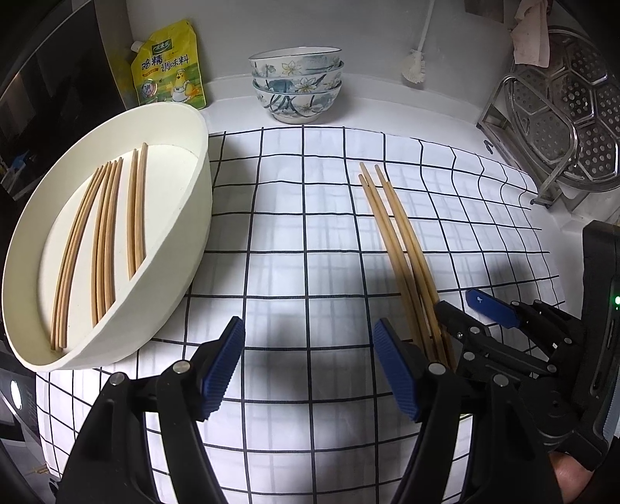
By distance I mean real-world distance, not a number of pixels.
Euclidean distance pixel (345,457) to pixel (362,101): 18.3 in.
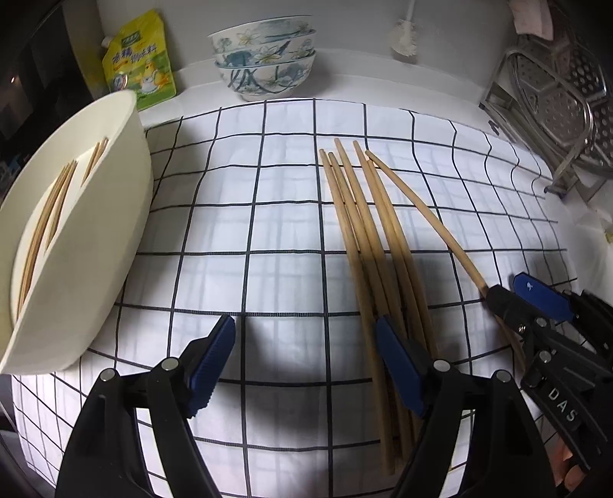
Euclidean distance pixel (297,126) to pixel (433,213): 5.5 in.
